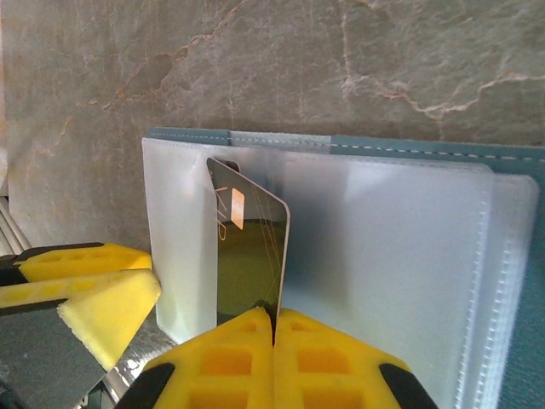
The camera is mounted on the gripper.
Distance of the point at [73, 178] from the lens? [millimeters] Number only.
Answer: 259
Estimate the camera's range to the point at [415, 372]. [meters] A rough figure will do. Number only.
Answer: 0.08
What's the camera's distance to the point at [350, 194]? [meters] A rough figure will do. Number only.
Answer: 0.09
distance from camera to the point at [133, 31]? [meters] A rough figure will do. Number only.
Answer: 0.17
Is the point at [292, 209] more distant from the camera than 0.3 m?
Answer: nope
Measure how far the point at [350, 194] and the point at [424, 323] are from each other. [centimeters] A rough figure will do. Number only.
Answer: 4
